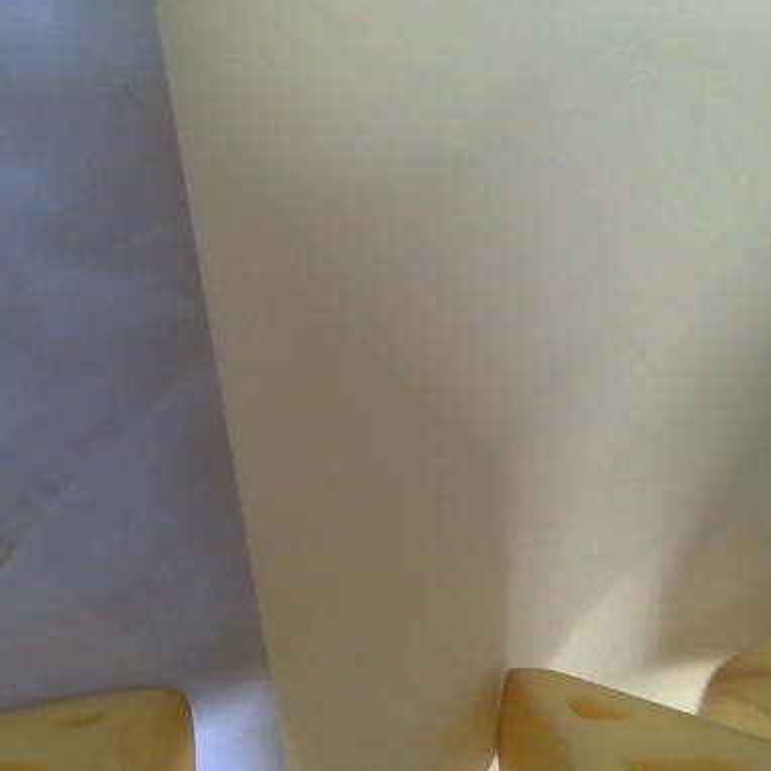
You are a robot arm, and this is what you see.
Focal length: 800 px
1. How far forward, along the gripper's axis, is the yellow paper seen at (515,172) from the tips of the jaws? Report lengths in centimetres.
1.3 centimeters
2. Identify whether the yellow paper seen at (515,172) is left or right of the gripper in the image.
[A] right
[B] left
A
3. To have my jaws aim straight at the yellow paper seen at (515,172), which way in my camera view: up or down?
[A] down
[B] up
B
